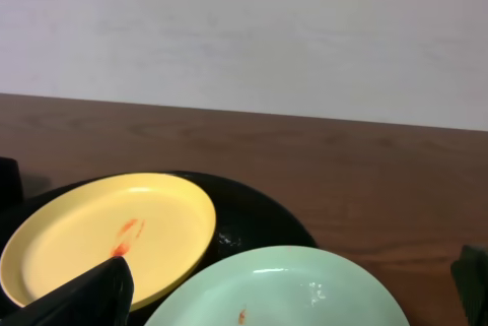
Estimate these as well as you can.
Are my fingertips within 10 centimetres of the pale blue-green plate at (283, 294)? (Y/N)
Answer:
N
